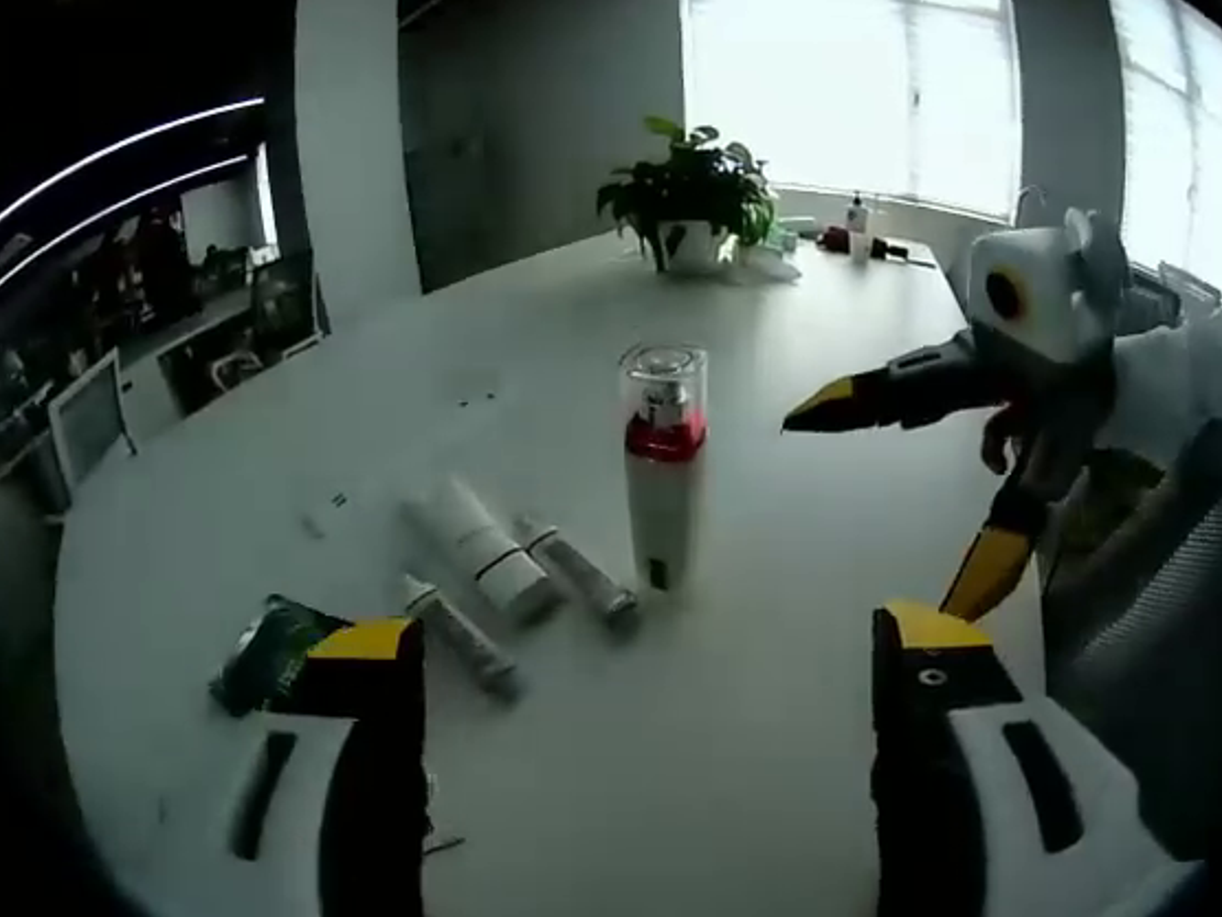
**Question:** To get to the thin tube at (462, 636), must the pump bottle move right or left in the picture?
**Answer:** left

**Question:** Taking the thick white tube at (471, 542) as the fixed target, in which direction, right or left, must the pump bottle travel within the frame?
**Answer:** left

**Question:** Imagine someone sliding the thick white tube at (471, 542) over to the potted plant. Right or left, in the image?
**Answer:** right

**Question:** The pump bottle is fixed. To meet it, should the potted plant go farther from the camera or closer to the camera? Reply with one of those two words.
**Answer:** closer

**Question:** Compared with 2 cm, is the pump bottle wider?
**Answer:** Yes

